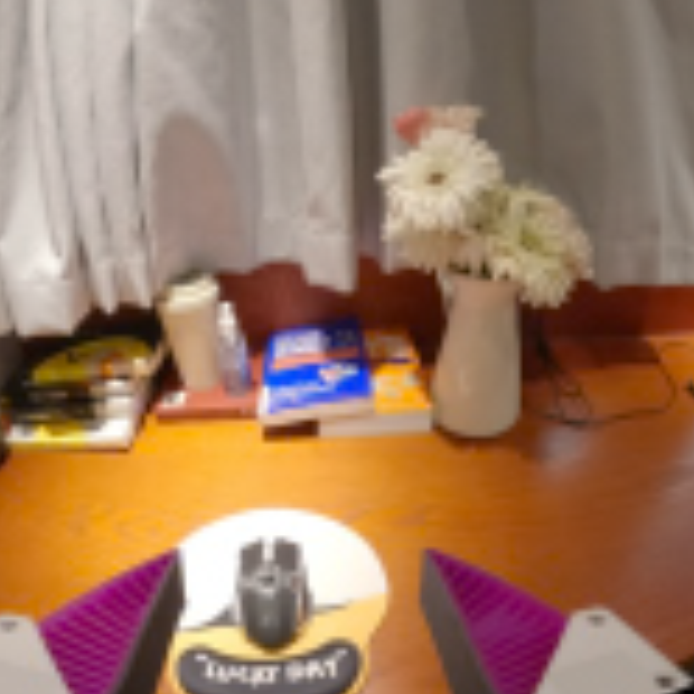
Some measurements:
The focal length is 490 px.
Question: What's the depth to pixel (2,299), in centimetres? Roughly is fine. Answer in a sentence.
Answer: Seen from the camera, pixel (2,299) lies at a depth of 49 centimetres.

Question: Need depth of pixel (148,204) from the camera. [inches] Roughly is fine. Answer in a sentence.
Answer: Pixel (148,204) sits 21 inches from the camera.

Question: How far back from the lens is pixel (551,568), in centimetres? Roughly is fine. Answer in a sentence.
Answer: The depth of pixel (551,568) is 44 centimetres.

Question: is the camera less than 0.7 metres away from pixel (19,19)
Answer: Yes

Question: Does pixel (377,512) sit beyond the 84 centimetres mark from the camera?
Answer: No

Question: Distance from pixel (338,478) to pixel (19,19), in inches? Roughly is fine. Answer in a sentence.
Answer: Pixel (338,478) lies at a distance from pixel (19,19) of about 27 inches.

